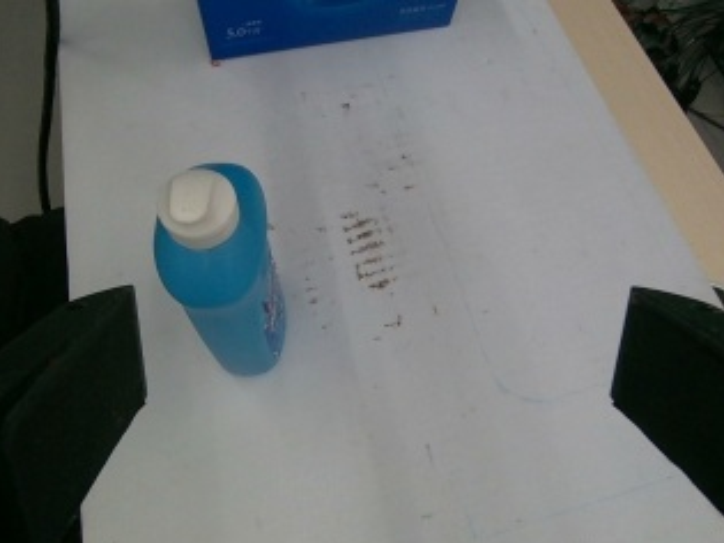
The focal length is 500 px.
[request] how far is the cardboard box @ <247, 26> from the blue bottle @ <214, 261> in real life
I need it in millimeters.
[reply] I get 322 mm.
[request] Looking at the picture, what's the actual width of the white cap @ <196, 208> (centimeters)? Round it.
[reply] I'd estimate 3 cm.
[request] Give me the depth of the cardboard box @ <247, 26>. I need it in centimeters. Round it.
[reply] The depth is 45 cm.
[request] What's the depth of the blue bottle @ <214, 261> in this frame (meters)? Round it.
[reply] About 0.22 m.
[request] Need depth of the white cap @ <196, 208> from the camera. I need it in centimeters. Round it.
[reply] Somewhere near 19 cm.
